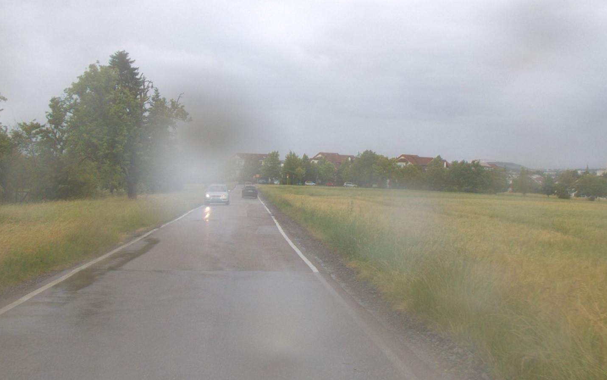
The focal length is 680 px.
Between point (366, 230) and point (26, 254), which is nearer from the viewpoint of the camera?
point (26, 254)

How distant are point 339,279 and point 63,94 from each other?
39445 mm

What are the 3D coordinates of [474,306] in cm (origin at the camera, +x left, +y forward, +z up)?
(-182, 732, -117)

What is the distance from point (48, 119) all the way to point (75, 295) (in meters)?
47.3

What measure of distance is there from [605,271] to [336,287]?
4003mm

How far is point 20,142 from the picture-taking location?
53.9 meters

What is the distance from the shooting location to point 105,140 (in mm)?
42402

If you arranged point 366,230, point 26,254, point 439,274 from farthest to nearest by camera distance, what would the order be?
point 366,230 > point 26,254 > point 439,274

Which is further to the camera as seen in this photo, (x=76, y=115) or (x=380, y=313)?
(x=76, y=115)

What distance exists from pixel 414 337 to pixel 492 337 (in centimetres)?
119

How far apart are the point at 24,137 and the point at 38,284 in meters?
46.7

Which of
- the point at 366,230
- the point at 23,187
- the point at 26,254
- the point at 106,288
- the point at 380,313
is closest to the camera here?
the point at 380,313

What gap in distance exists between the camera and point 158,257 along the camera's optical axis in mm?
14474

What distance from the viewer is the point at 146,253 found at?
50.9 ft

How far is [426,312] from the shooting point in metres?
8.15

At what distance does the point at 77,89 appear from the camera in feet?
151

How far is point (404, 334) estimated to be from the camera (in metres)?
7.70

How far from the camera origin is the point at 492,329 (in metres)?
6.61

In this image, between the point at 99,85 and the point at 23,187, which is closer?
the point at 99,85

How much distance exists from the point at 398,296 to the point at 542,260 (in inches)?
113

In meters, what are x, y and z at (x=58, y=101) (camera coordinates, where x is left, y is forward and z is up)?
(16.92, 46.62, 5.82)

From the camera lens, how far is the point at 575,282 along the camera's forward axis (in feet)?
28.6

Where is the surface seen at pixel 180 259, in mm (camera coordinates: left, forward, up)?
(2582, 14311, -1401)
